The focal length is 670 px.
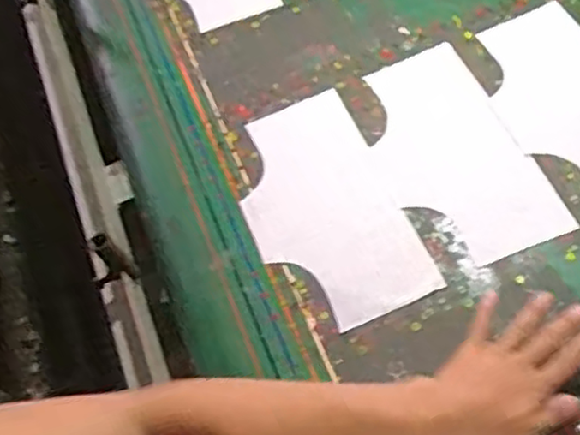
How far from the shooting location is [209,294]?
71.8 cm

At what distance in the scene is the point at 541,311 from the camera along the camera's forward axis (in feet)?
1.833

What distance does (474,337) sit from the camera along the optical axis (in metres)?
0.546

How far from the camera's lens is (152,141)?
34.51 inches

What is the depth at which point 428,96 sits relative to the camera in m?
0.783

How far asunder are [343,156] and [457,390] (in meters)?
0.341

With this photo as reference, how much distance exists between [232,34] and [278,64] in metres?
0.086

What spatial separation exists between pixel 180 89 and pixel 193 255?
22.8 centimetres

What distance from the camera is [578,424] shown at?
0.518m

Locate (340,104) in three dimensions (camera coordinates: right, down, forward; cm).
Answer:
(6.6, -12.8, 82.2)

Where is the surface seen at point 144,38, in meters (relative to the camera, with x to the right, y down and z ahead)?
(-0.181, -0.227, 1.010)

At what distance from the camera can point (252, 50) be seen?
2.969 ft

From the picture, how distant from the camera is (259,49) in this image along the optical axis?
2.965ft

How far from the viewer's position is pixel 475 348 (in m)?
0.537

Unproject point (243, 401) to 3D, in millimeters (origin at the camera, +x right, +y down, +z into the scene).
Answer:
(-31, 129, 464)
